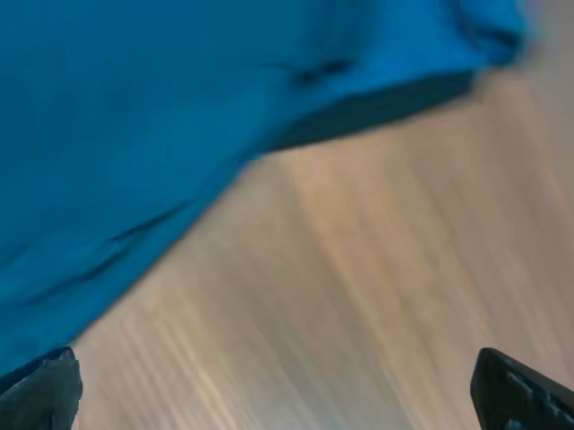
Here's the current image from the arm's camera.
**How much distance separates the camera from the dark blue garment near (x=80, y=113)? Round it. Write numbers in words.**
twenty-four centimetres

**Where do I need to move, side to side and up and down, to be pointing at the dark blue garment? Round it. Write numbers in words.**
left twelve centimetres, then up three centimetres

